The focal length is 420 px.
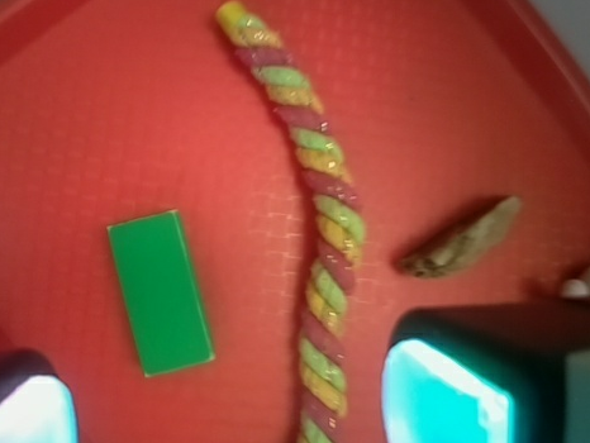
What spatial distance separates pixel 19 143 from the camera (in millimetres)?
159

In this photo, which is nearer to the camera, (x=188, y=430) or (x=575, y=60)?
(x=188, y=430)

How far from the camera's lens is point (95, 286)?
0.538 feet

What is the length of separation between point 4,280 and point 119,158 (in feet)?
0.229

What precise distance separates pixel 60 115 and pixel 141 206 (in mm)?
53

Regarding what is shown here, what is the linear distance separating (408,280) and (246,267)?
0.073 meters

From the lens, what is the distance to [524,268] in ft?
0.689

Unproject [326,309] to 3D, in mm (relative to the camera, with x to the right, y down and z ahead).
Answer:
(12, 35, 169)

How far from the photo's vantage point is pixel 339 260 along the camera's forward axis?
6.60 inches

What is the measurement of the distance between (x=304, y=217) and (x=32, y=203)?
116mm

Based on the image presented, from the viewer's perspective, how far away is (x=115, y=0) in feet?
0.560

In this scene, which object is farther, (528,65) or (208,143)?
(528,65)

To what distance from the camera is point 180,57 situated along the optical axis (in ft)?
0.578

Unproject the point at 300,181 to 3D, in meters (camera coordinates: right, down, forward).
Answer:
(0.003, -0.017, 0.186)

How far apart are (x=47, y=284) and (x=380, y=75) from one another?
6.85 inches

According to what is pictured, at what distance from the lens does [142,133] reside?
171 millimetres

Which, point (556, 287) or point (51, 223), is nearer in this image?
point (51, 223)

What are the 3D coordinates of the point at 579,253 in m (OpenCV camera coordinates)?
(0.141, 0.016, 0.218)

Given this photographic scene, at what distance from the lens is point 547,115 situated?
21.7 centimetres

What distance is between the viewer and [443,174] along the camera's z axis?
0.202 m

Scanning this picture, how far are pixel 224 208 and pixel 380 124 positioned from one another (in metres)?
0.081
